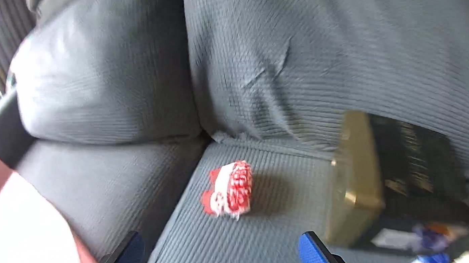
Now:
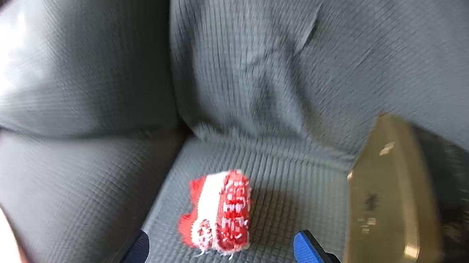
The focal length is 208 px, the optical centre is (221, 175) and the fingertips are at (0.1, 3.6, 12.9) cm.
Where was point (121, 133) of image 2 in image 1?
[156, 140]
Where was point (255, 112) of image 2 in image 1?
[255, 120]
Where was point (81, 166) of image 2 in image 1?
[123, 165]
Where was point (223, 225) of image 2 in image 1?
[231, 193]
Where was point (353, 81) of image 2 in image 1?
[320, 91]
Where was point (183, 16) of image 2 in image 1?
[198, 52]
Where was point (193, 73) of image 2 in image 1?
[209, 94]
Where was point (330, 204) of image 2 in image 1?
[316, 183]
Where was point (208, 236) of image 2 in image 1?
[221, 202]
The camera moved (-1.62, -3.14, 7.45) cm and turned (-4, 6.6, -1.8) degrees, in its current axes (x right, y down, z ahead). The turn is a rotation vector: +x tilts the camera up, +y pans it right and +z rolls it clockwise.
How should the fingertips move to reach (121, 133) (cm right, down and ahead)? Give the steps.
Same point in image 1: (156, 140)
Lens distortion: too large to triangulate
Estimated depth: about 24.3 cm
Right of the camera: about -12.9 cm
Down from the camera: about -5.4 cm
From the fingertips = (right, down, depth) - fingertips = (-12.9, -5.4, 24.3) - (0.1, 3.6, 12.9) = (-13.0, -9.0, 11.4) cm
Is that point where the fingertips would close? no
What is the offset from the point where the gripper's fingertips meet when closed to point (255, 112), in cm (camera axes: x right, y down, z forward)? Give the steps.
Same point in image 1: (255, 120)
Lens distortion: small
With the camera's turn undone = (255, 120) rotated by (4, -6.6, 1.8) degrees = (233, 106)
Parallax in x = 233 - 255 = -22 px
Pixels from centre = 233 - 221 = 12 px
Depth = (focal length * move right - pixels from centre * move ahead) / parallax = (208 * (-1.62) - 12 * 7.45) / (-22) = (-336.96 - 89.4) / (-22) = -426.36 / (-22) = 19.4 cm
Right of the camera: about 3.3 cm
Down from the camera: about -6.2 cm
From the fingertips = (right, down, depth) - fingertips = (3.3, -6.2, 19.4) - (0.1, 3.6, 12.9) = (3.2, -9.8, 6.5) cm
Is that point where the fingertips would close? no
